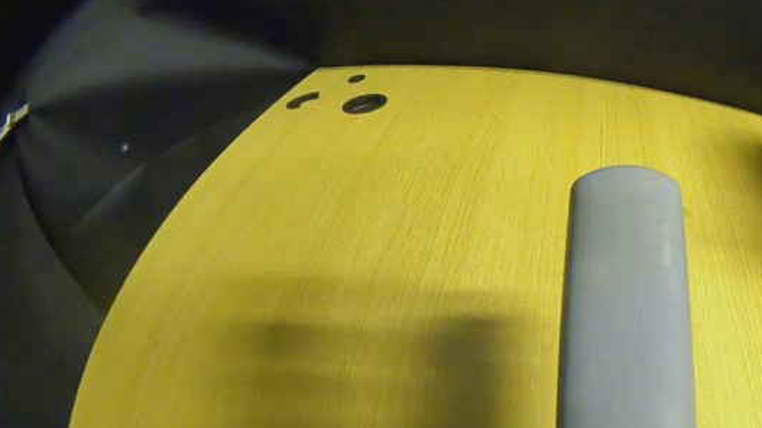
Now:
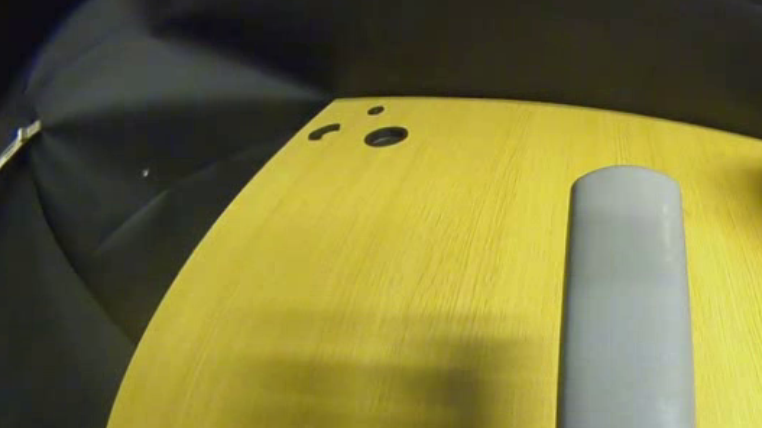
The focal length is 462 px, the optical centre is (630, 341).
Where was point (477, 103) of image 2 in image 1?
[461, 71]
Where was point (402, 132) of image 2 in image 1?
[382, 99]
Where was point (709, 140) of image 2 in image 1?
[698, 112]
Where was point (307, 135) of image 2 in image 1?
[285, 104]
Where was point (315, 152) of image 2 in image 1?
[292, 120]
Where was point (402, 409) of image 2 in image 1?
[383, 395]
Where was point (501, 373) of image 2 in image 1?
[480, 355]
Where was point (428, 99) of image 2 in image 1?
[409, 66]
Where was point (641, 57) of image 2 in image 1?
[632, 25]
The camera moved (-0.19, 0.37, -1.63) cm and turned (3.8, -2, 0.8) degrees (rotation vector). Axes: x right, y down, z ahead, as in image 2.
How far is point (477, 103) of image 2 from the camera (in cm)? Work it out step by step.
Match in image 1: (461, 71)
Lens distortion: too large to triangulate
Estimated depth ~ 54.0 cm
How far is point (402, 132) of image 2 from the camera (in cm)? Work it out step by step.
Match in image 1: (382, 99)
Lens distortion: too large to triangulate
Estimated depth ~ 46.6 cm
